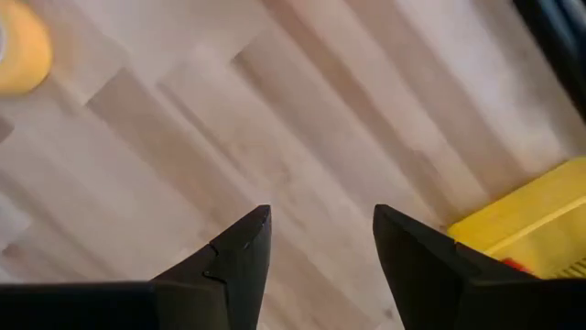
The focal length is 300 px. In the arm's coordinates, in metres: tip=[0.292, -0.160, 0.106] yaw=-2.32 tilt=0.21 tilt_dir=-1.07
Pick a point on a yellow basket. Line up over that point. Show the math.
Yellow basket: at (531, 228)
Where the gripper would land: (303, 165)
Gap right in the picture ≈ 0.148 m
Gap up in the picture ≈ -0.036 m
Picture right, in the arm's axes = (cos(yaw), sin(yaw)) = (cos(-2.32), sin(-2.32)) = (-0.681, -0.732)
Picture up, in the arm's axes = (-sin(yaw), cos(yaw)) = (0.732, -0.681)
Move = gap right * picture right + gap up * picture up = 0.148 * (-0.681, -0.732) + (-0.036) * (0.732, -0.681) = (-0.127, -0.084) m
New position = tip + move = (0.292, -0.160) + (-0.127, -0.084) = (0.165, -0.244) m
Length of the move = sqrt((-0.127)^2 + (-0.084)^2) = 0.152 m
Lined up to begin with (within 0.02 m)? 0.152 >= 0.02, so no
